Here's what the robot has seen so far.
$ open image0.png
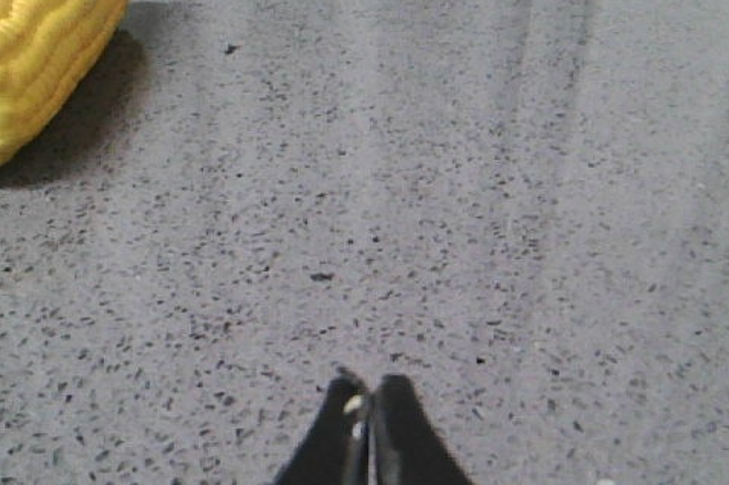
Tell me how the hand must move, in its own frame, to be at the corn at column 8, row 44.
Left by 4.2 inches, then up by 1.7 inches, then forward by 5.2 inches.

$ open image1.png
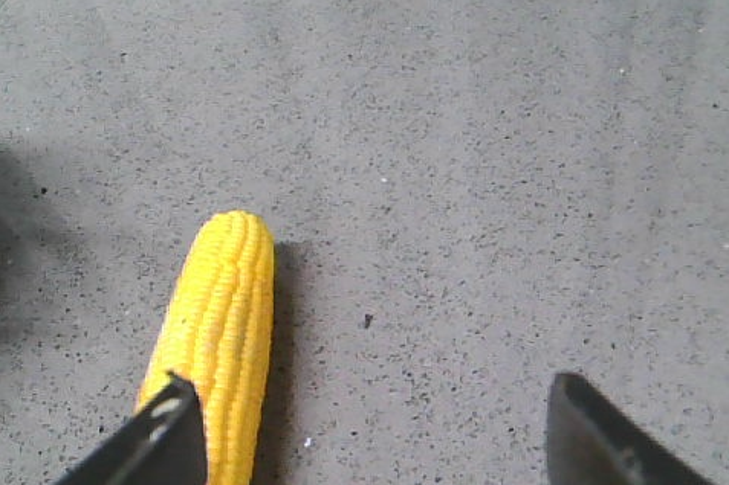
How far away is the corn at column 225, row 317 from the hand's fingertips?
8.1 inches.

